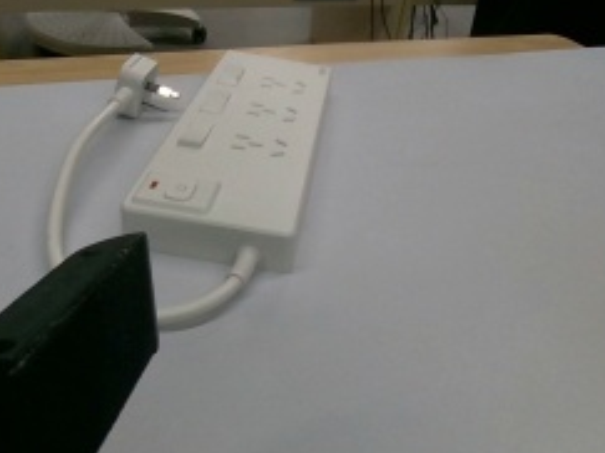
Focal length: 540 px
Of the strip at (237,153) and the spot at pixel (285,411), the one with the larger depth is the strip at (237,153).
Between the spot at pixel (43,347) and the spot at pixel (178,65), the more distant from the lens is the spot at pixel (178,65).
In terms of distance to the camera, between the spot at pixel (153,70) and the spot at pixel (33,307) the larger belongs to the spot at pixel (153,70).
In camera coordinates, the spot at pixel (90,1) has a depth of 136 cm.
